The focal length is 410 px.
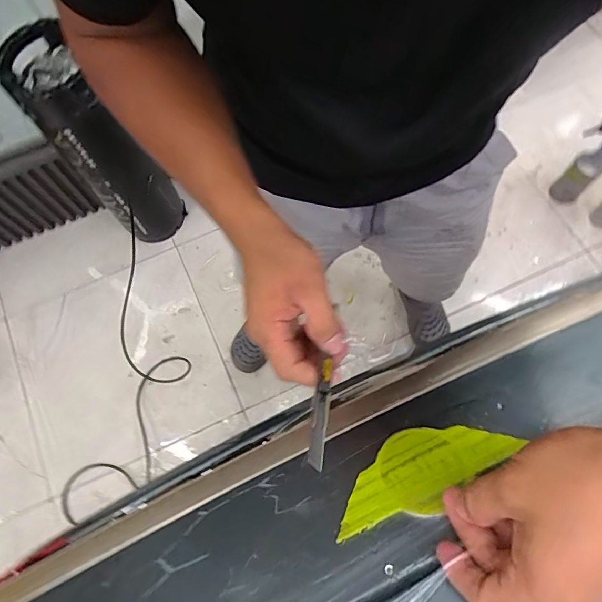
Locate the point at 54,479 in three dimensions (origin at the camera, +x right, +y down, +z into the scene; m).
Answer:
(-0.717, 0.521, 1.140)

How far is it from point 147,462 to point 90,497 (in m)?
0.192

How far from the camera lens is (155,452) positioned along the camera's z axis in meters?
1.146

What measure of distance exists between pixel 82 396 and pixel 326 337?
47.48 inches

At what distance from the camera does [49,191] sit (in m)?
1.252

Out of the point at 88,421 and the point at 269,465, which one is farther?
the point at 88,421

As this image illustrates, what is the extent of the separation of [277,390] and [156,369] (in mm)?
375

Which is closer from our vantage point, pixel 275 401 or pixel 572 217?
pixel 275 401

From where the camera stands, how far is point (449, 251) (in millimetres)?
685

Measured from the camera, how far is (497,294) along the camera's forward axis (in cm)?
135.9

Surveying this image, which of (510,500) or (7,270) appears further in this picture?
(7,270)

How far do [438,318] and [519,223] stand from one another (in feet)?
1.650

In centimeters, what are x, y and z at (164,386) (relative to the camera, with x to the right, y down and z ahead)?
(-41.7, 26.3, 122.3)

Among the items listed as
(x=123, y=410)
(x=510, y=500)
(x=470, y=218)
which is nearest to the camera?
(x=510, y=500)

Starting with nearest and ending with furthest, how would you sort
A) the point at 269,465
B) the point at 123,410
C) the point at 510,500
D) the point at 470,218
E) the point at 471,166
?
the point at 510,500 < the point at 269,465 < the point at 471,166 < the point at 470,218 < the point at 123,410

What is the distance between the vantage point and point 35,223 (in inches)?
54.43

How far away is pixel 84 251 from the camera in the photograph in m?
1.405

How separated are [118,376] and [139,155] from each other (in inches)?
25.99

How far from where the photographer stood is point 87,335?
4.324 ft

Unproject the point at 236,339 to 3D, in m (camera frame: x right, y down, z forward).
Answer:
(-0.196, 0.117, 1.217)

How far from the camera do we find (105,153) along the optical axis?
3.339 feet

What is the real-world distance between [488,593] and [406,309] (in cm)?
108.1

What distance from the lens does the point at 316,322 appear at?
0.297 m
